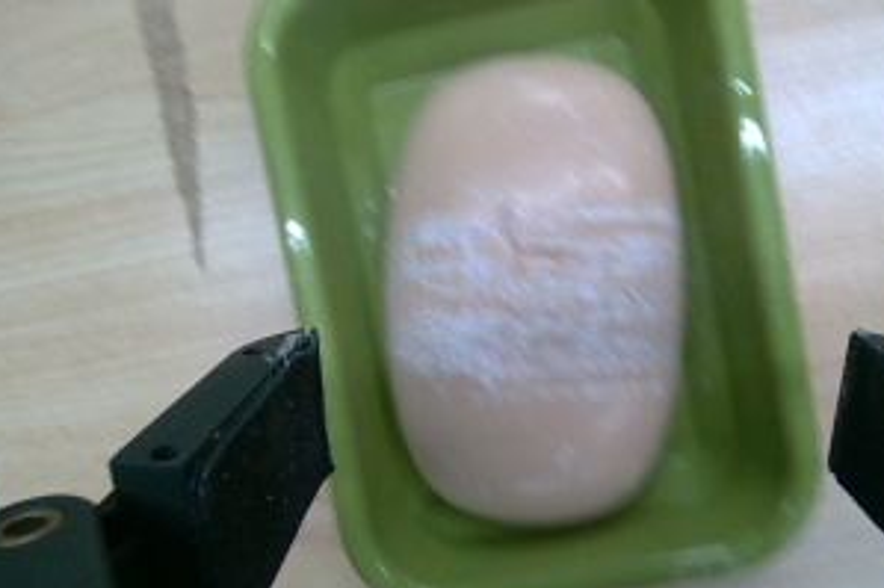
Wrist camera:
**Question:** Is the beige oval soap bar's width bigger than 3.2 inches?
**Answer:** Nope.

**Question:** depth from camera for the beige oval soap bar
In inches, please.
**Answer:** 4.6 inches.

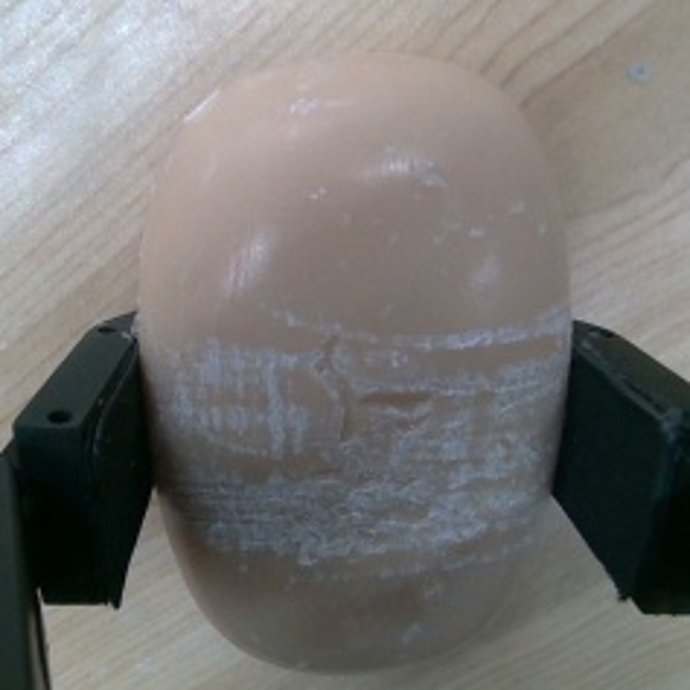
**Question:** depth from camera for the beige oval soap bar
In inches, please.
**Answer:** 2.6 inches.

